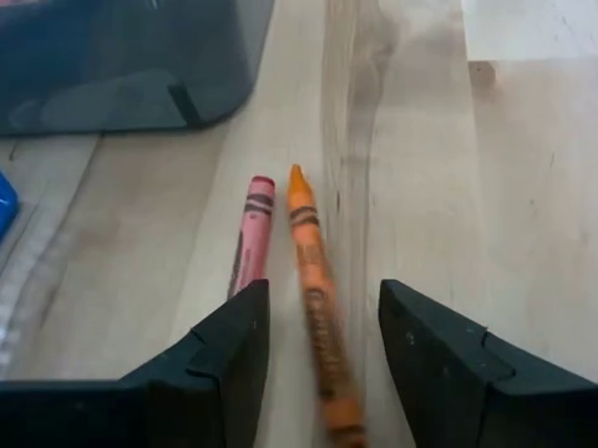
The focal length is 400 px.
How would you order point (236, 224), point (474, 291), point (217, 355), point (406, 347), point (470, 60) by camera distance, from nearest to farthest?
point (217, 355)
point (406, 347)
point (474, 291)
point (236, 224)
point (470, 60)

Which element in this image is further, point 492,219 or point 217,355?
point 492,219

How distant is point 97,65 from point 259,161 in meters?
0.060

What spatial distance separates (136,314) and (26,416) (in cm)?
9.0

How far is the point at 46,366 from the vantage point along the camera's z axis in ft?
0.379

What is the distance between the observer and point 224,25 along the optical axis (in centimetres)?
13.1

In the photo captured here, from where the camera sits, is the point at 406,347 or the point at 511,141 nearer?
the point at 406,347

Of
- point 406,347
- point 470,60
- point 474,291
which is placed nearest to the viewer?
point 406,347

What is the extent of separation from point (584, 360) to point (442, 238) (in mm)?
44

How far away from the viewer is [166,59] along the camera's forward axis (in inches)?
5.00

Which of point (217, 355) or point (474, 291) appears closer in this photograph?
point (217, 355)

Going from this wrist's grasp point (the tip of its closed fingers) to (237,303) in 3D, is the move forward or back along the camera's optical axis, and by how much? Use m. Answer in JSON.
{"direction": "back", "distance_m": 0.022}

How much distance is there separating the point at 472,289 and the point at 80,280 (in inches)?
4.71

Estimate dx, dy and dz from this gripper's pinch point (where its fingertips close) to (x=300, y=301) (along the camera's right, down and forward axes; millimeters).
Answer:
(-7, 2, 5)

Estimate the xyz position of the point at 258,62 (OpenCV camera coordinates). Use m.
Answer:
(-0.017, -0.068, 0.169)

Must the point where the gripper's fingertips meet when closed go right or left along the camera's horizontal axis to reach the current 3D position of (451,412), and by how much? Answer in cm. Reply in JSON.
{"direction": "right", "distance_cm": 1.9}

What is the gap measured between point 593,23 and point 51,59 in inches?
7.60

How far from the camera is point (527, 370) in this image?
0.203 ft

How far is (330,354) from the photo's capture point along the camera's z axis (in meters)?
0.102

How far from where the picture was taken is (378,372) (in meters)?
0.102

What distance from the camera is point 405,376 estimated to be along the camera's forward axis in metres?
0.089

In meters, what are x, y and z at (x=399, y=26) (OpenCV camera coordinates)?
(0.042, -0.082, 0.169)

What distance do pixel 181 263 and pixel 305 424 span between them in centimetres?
6.1

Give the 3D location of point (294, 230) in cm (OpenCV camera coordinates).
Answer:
(-0.1, 0.2, 12.0)

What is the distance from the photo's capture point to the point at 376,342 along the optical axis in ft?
0.347

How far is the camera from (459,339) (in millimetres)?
73

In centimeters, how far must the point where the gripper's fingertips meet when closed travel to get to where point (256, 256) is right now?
2.3
